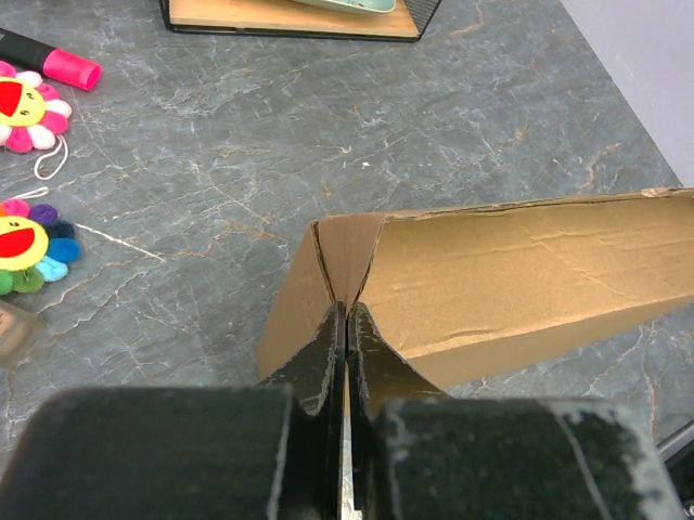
If you stretched a string from the spot at [670, 287] straight to the spot at [161, 237], how long would it be (cm)?
32.7 centimeters.
From this vantage point, how far off is the spot at [161, 237] (cm)?
32.5 centimeters.
depth check: the spot at [361, 194] vs the spot at [626, 287], which is farther
The spot at [361, 194].
Which has more distance from the camera: the spot at [156, 39] or the spot at [670, 287]?
The spot at [156, 39].
Could you estimate how far the spot at [618, 360] is from the camera (cm)?
43.5 centimeters.
Along the viewing direction, how far away is the spot at [233, 34] (cm)?
43.0 centimeters.
